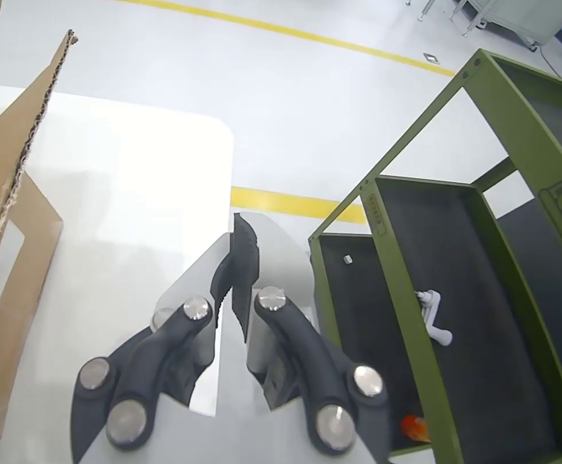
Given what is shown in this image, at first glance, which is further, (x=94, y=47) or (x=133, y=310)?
(x=94, y=47)

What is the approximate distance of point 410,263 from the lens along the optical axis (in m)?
0.694

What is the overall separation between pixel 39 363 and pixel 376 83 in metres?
2.201

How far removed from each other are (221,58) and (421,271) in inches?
61.31

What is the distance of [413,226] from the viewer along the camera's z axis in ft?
2.458

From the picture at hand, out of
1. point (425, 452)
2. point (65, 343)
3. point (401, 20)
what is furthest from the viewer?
point (401, 20)

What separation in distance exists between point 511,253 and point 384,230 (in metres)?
0.354

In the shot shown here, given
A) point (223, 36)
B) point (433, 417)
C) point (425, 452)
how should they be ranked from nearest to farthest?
point (433, 417)
point (425, 452)
point (223, 36)

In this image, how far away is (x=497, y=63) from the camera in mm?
477

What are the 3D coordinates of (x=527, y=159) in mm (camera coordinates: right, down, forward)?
(335, -98, 404)

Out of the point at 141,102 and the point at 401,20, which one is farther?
the point at 401,20

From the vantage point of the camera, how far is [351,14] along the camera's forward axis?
7.712 ft

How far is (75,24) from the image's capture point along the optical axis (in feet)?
4.404

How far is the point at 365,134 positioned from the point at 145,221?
60.31 inches

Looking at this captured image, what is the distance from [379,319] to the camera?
0.953m

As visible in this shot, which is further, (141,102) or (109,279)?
(141,102)

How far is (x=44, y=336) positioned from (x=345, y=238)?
910mm

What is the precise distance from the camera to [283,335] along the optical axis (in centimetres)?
8.1

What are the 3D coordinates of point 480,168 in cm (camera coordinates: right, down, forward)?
(121.5, -38.8, 182.1)

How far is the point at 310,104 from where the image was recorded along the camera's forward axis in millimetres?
1601

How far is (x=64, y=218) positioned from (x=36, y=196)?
7.2 centimetres

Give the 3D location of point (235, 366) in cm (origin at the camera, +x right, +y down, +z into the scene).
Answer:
(-14.8, 42.7, 84.9)

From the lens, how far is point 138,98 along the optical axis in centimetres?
123.8
